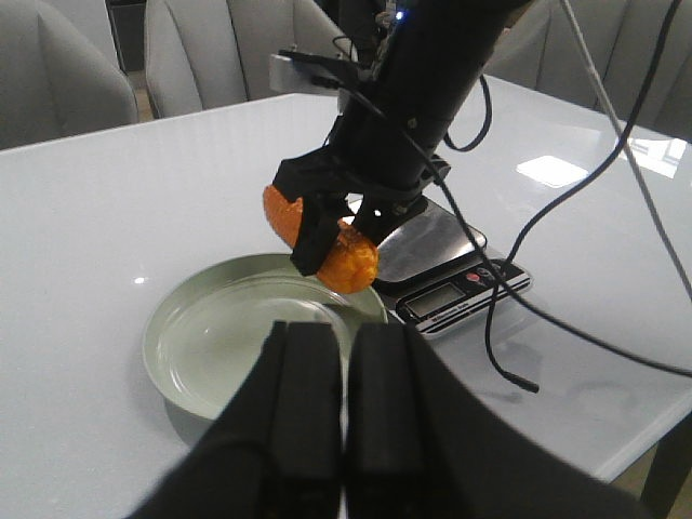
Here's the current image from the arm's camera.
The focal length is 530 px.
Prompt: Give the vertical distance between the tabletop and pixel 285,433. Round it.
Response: 0.27 m

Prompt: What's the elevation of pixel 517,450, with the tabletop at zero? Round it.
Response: 0.27 m

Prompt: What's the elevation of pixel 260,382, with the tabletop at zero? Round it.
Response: 0.26 m

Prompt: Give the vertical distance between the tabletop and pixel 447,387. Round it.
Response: 0.27 m

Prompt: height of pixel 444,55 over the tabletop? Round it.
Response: 0.25 m

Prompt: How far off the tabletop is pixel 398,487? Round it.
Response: 0.26 m

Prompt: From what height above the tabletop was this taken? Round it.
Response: 0.33 m

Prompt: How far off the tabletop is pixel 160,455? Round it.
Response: 0.00 m

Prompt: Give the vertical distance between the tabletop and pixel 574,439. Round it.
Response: 0.00 m

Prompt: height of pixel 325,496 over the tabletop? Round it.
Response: 0.26 m

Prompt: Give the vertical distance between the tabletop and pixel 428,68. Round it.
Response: 0.24 m

